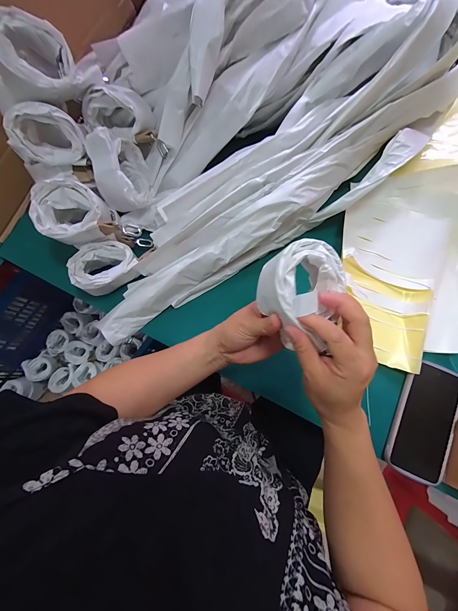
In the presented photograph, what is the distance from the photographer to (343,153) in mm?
414

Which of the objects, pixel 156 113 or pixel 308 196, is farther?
pixel 156 113

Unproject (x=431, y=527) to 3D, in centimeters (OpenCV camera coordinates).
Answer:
(79.6, 87.5, 102.5)

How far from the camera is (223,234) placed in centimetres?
42.0

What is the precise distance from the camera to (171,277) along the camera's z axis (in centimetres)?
42.7

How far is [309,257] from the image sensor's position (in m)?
0.261

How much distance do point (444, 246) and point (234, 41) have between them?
1.560 feet

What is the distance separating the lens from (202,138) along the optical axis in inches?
17.14

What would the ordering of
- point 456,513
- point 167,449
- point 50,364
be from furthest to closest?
point 50,364 → point 456,513 → point 167,449

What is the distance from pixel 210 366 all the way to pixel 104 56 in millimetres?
550

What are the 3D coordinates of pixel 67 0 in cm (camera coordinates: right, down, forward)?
(-31.4, -59.2, 50.5)

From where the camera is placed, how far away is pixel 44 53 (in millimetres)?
378

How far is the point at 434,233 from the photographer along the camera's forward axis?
44.8 centimetres

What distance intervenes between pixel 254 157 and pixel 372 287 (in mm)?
292

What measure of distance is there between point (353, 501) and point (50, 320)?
3.963 feet

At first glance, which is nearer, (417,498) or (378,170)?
(378,170)

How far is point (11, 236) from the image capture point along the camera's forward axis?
0.518 meters

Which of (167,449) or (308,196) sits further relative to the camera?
(308,196)

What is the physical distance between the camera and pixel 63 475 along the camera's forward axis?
17.8cm

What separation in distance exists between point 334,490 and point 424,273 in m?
0.361

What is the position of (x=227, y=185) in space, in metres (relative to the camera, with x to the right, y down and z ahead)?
(-0.003, -0.190, 0.412)

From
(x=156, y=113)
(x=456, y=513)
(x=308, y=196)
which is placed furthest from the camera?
(x=456, y=513)

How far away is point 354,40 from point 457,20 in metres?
0.153
